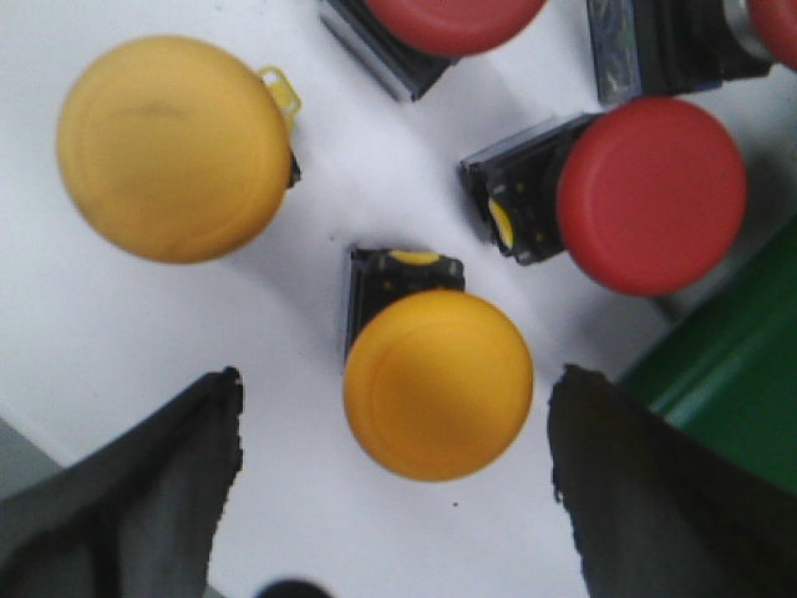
Prompt: To pick up the yellow button at <436, 385>, how wide is it across? Measure in millimeters.
Response: 38

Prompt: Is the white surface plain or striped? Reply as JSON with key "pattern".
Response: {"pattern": "plain"}

Prompt: how far between the thing at <735, 361> and the red button at <650, 192>
Measure in millimeters.
Response: 47

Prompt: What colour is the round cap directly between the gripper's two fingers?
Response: Orange

Prompt: Please tell me the depth of the thing at <735, 361> as seen from the camera. Measure in millimeters.
Response: 136

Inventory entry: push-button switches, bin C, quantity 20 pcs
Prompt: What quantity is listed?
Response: 20 pcs

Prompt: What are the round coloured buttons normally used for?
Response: Being pressed to operate something

